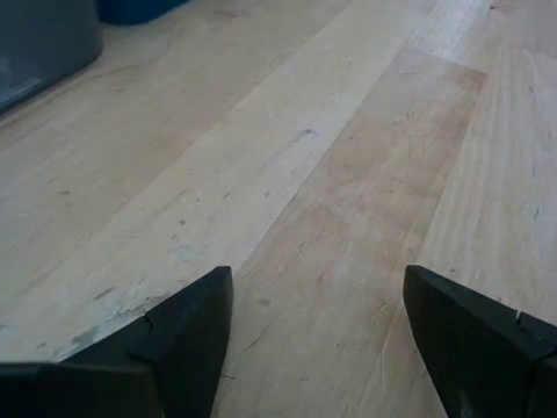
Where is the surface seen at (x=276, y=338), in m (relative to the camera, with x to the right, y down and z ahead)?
(0.000, 0.036, 0.105)

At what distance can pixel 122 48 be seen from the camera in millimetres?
190

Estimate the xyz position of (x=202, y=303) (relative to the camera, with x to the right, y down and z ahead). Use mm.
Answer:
(-16, 20, 80)

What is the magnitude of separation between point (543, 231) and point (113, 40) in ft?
0.704

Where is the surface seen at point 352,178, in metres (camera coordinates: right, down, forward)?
(0.028, -0.012, 0.145)

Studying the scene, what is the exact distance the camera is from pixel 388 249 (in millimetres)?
126

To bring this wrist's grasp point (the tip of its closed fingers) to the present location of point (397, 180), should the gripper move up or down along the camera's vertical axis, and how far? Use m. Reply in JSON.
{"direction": "up", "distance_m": 0.031}

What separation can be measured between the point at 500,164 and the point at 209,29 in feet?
0.534

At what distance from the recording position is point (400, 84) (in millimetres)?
188

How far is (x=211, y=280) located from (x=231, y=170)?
0.190ft

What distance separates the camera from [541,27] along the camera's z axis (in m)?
0.245

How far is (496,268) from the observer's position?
12.4 cm

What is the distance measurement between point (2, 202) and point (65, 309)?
0.160 ft

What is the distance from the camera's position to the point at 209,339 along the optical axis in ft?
0.272

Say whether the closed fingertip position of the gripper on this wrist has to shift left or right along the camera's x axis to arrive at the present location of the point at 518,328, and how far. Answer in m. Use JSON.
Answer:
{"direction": "right", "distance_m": 0.032}

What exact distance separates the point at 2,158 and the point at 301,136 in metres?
0.113

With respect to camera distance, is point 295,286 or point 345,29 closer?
point 295,286

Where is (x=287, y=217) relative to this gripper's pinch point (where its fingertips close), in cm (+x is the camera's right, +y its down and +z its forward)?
(-0.8, -1.7, 2.2)

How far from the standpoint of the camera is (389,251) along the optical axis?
0.125 metres

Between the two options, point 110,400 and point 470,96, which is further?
point 470,96

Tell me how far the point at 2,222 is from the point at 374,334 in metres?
0.122

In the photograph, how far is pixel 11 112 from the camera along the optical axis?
0.153 metres

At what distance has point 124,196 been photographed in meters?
0.131

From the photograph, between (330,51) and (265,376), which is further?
(330,51)

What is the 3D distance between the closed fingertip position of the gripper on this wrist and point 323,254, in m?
0.015

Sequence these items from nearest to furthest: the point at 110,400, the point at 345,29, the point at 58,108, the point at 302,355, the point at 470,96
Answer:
the point at 110,400
the point at 302,355
the point at 58,108
the point at 470,96
the point at 345,29

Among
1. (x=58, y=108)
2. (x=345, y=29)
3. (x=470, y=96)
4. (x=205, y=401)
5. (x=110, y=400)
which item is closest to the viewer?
(x=110, y=400)
